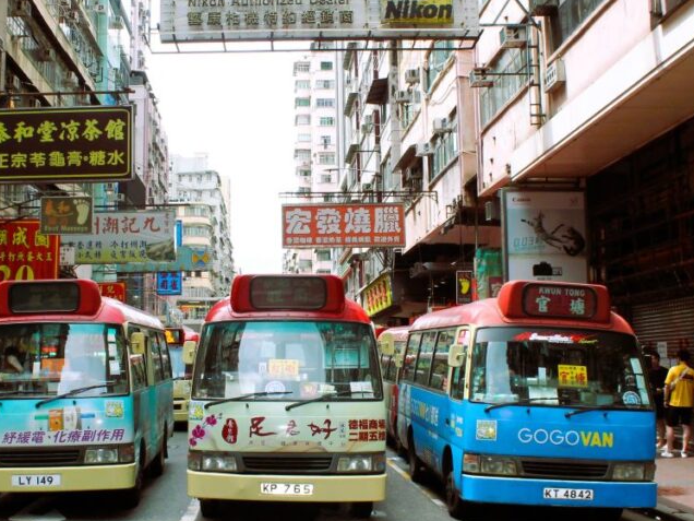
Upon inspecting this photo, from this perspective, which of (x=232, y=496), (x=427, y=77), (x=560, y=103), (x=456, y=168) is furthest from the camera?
(x=427, y=77)

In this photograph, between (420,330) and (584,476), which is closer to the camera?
(584,476)

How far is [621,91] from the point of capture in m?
13.9

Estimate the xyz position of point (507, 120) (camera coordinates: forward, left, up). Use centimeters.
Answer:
(2091, -373, 326)

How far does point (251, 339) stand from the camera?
9440 millimetres

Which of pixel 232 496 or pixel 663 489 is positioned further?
pixel 663 489

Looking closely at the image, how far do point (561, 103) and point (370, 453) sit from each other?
10.6 meters

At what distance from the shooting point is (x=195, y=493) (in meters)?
9.01

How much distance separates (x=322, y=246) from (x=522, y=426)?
16177 mm

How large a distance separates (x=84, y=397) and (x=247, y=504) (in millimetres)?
2531

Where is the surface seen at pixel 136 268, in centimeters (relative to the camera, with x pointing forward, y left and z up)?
(3153, 766, -28)

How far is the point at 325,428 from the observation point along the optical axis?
8.98m

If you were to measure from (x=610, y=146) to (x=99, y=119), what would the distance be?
937 centimetres

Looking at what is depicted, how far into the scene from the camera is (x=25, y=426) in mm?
9478

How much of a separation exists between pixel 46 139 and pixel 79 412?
279 inches

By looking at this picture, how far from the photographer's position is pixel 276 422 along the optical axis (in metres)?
8.95

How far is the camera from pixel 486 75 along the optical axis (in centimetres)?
1969

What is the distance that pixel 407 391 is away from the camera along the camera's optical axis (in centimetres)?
1429

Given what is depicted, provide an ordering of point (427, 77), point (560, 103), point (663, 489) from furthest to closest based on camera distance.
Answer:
point (427, 77) → point (560, 103) → point (663, 489)

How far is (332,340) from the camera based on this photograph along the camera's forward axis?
953 cm

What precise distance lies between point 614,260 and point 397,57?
2067cm

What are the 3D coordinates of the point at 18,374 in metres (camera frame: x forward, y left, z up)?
(9.85, 3.79, -1.31)
